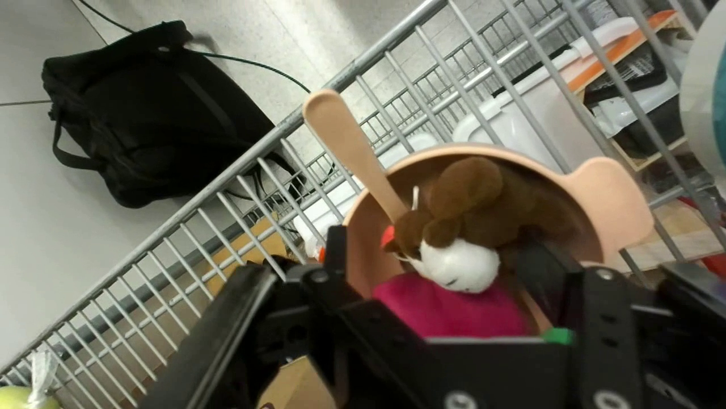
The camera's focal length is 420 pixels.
Which is nearer in depth, the peach-coloured spoon handle at x=351, y=147 or the point at x=378, y=17?
The peach-coloured spoon handle at x=351, y=147
which is deeper the brown doll at x=468, y=188 or the point at x=357, y=69
The point at x=357, y=69
Find the distance between the magenta toy at x=454, y=309 and the camera.
Around 0.170m
